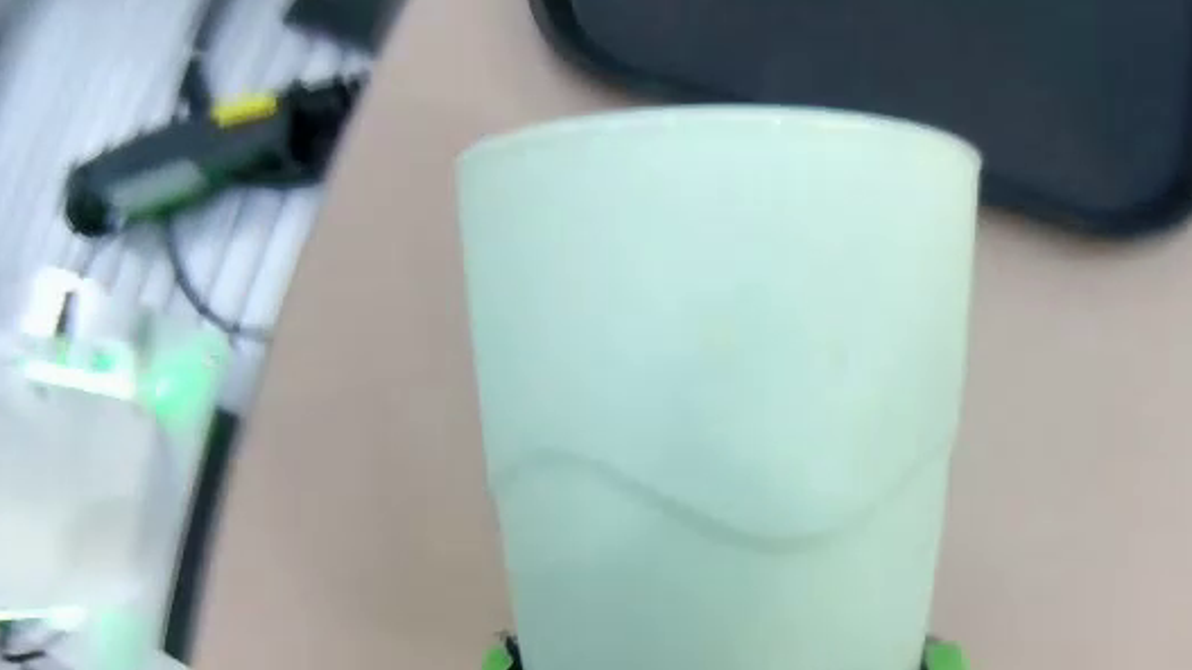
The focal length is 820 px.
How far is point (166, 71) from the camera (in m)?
0.432
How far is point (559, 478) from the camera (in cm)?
10.3
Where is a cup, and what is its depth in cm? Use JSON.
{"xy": [722, 293], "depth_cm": 8.9}
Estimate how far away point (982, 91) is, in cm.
25.7
